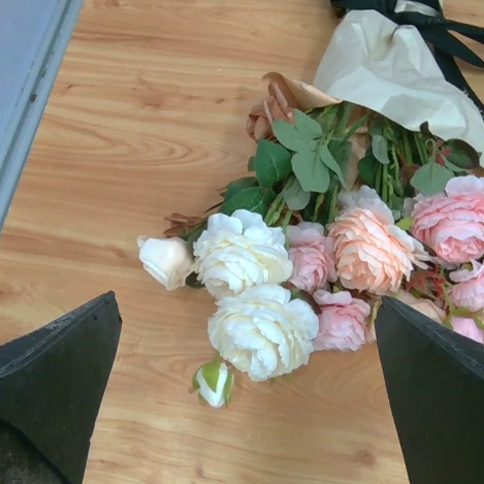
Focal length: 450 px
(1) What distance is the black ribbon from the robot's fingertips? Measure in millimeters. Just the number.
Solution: 445
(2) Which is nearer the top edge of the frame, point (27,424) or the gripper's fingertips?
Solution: the gripper's fingertips
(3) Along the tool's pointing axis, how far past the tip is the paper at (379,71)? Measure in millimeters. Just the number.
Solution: 318
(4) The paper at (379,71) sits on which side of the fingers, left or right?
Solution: right
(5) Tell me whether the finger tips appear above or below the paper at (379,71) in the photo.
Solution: below
